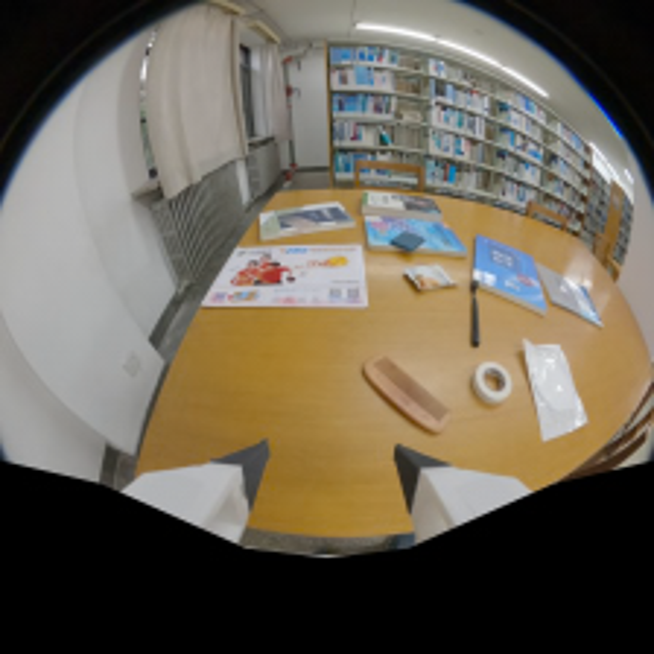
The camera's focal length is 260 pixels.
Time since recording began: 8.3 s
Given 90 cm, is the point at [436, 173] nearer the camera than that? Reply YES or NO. NO
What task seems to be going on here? The open gripper seems to be about to pick up or move something on the table, though it isn't holding anything yet.
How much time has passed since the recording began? 8.3 seconds have passed since the recording began.
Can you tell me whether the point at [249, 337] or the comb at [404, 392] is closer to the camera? For the point at [249, 337] versus the comb at [404, 392], closer to the camera is the comb at [404, 392].
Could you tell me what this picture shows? A two-jawed gripper is held over a wooden table scattered with books and small everyday items, in a room lined with full bookshelves.
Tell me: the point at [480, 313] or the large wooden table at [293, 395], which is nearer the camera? Looking at the point at [480, 313] and the large wooden table at [293, 395], what sits nearer the lens is the large wooden table at [293, 395].
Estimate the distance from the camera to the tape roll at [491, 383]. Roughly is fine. Relative to the camera, the tape roll at [491, 383] sits at a depth of 32 cm.
